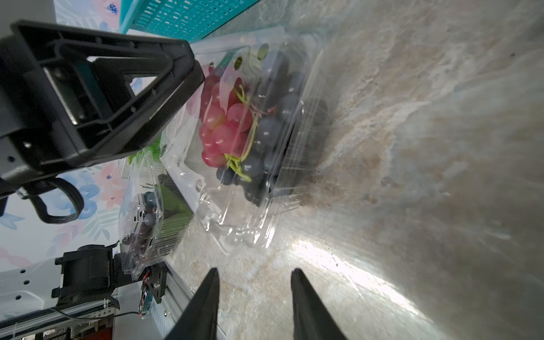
Operator: Depth to the spot at (436,206), please.
Robot: 13 cm
Operator: From where the camera stands, is the spot at (470,316) or the spot at (151,18) closer?
Robot: The spot at (470,316)
Operator: Compare the depth of the spot at (35,284) and the spot at (460,139); which is closer to the camera?
Robot: The spot at (460,139)
